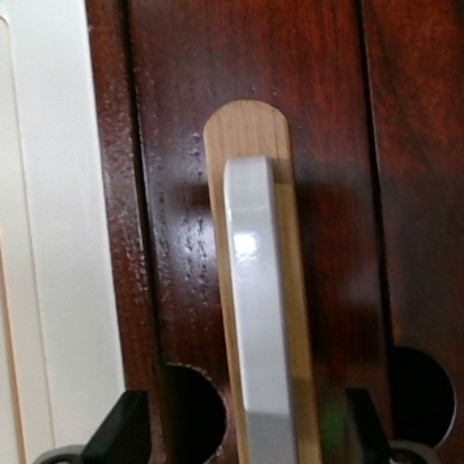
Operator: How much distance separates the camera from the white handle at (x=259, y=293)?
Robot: The camera's distance to the white handle at (x=259, y=293) comes out to 5.8 inches.
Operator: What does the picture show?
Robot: A glossy white bar lies along a light wooden strip with a rounded end, on dark reddish-brown boards between two gripper fingers.
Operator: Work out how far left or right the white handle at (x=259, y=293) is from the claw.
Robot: For the fingers to line up with the white handle at (x=259, y=293), the hand should shift 0.3 inches to the right.
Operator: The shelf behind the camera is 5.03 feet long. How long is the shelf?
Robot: 5.03 feet
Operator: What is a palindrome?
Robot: A palindrome is a word or phrase that reads the same forwards and backwards.
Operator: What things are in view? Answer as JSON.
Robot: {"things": ["white bar", "light wooden strip with a rounded end", "dark reddish-brown wooden boards", "round dark holes", "white panel", "black gripper fingers"]}
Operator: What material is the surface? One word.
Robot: Wood
